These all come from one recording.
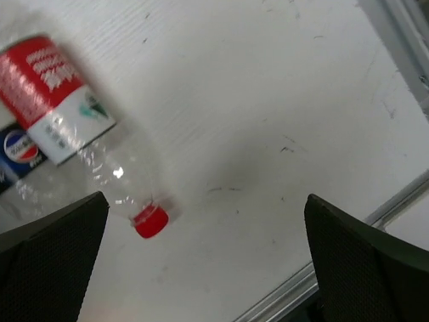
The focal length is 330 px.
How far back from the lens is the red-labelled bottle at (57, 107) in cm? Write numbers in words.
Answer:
twenty-five centimetres
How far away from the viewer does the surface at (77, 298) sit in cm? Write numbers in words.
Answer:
twelve centimetres
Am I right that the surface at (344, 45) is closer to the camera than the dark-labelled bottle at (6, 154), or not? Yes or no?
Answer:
no
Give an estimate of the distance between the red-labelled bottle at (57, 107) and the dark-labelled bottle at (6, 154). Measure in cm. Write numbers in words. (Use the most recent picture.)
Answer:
six centimetres
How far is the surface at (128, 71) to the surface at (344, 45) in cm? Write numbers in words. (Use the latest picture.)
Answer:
twenty-two centimetres
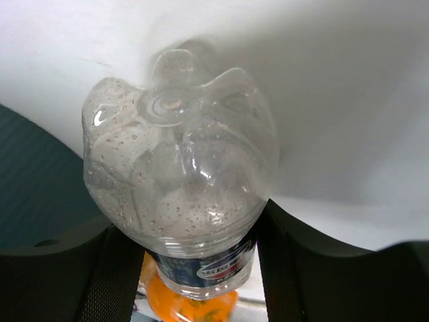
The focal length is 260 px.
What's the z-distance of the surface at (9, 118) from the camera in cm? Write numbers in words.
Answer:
fifteen centimetres
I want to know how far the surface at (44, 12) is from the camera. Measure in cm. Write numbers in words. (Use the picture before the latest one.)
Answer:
twenty-nine centimetres
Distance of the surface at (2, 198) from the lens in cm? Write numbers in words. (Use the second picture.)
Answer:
fourteen centimetres
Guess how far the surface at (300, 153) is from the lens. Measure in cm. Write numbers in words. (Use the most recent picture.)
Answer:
twelve centimetres
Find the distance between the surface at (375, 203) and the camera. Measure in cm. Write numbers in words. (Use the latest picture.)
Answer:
thirteen centimetres
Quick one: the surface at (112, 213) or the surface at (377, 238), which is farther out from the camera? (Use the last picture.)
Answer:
the surface at (377, 238)
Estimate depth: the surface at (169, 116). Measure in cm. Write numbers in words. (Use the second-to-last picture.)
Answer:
thirty-three centimetres
